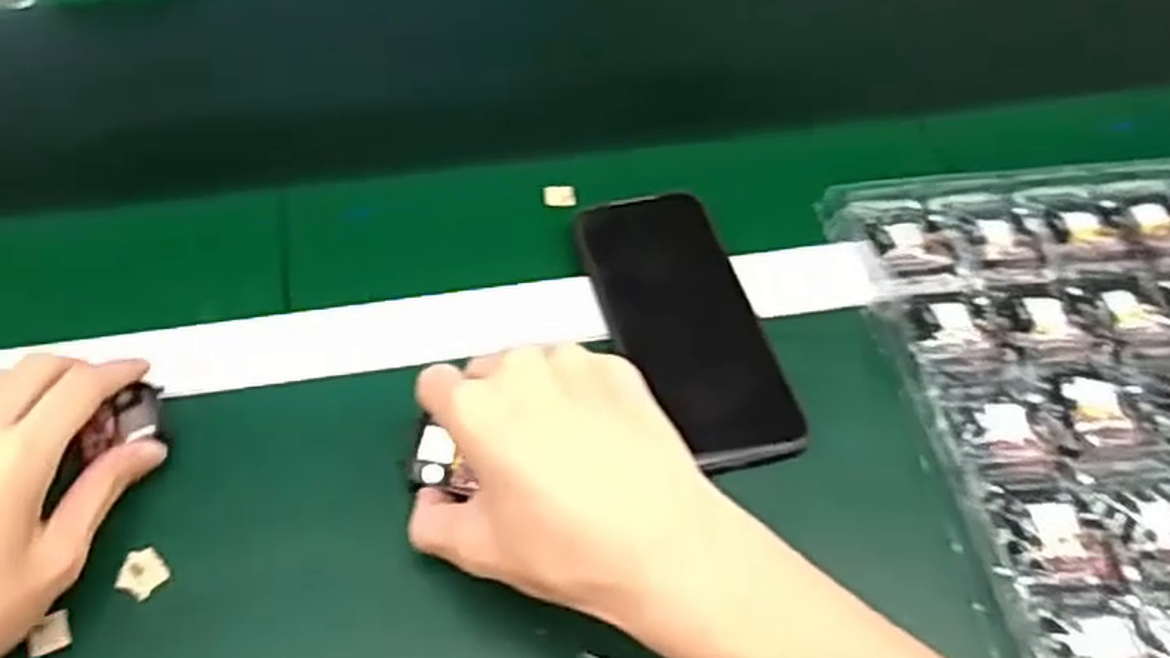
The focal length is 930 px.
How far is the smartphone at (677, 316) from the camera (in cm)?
49.1
